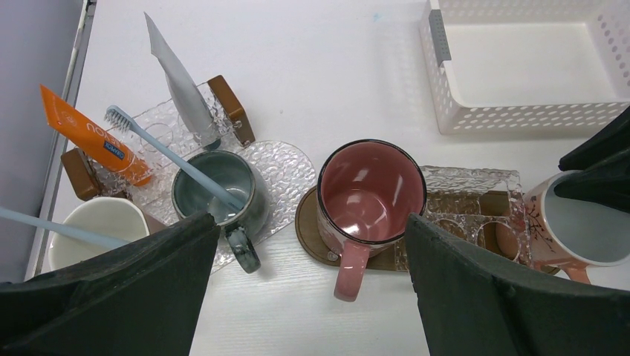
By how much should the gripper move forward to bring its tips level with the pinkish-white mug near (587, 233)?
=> It's 2.3 inches.
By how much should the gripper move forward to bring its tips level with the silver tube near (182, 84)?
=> It's 6.6 inches.
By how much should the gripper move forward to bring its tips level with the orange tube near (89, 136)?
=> It's 5.1 inches.
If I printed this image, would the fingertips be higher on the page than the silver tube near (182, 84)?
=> No.
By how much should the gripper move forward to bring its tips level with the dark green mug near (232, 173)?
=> It's 5.7 inches.
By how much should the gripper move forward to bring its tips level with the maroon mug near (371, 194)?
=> It's 5.2 inches.
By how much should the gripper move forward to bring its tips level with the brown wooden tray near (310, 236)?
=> It's 3.8 inches.
